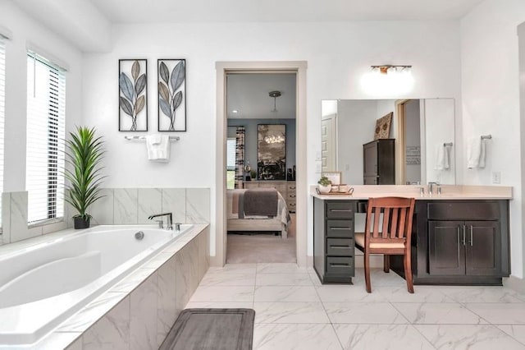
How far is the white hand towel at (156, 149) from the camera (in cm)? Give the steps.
Opposite edges: (157, 134), (157, 161)
True size ≈ 28.3 cm
Size in the image = 161 - 134 = 27 px
Focal length ≈ 290 px
Depth = focal length · true size / size in the image = 290 · 28.3 / 27 = 304.0 cm
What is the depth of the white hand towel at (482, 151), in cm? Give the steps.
Opposite edges: (484, 138), (480, 168)
True size ≈ 28.6 cm
Size in the image = √((484 - 480)² + (168 - 138)²) = 30 px
Depth = focal length · true size / size in the image = 290 · 28.6 / 30 = 276.5 cm
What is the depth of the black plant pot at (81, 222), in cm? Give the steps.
Opposite edges: (73, 222), (90, 222)
True size ≈ 16.4 cm
Size in the image = 90 - 73 = 17 px
Depth = focal length · true size / size in the image = 290 · 16.4 / 17 = 279.8 cm
